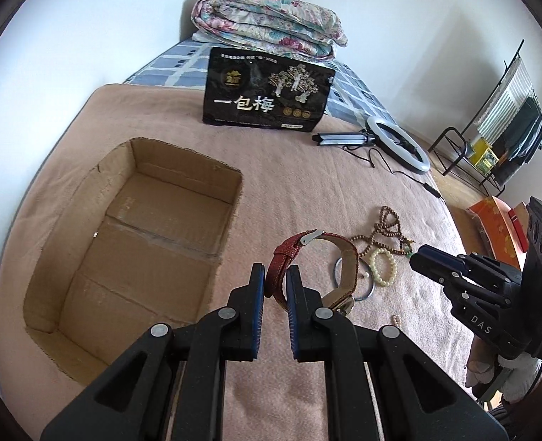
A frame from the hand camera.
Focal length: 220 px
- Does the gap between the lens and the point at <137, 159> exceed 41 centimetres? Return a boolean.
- False
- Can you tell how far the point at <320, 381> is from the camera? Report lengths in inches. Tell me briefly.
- From the lens, the point at <320, 381> is about 7.7 inches away.
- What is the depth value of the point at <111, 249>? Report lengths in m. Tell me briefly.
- The point at <111, 249> appears at a camera distance of 0.203 metres.
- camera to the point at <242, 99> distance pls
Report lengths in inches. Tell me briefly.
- From the viewpoint of this photo, the point at <242, 99> is 13.7 inches away.
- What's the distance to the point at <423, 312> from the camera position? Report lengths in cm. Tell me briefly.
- The distance from the camera to the point at <423, 312> is 28.1 centimetres.
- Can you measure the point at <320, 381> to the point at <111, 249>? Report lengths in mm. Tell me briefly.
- Taking depth into account, the point at <320, 381> and the point at <111, 249> are 280 millimetres apart.
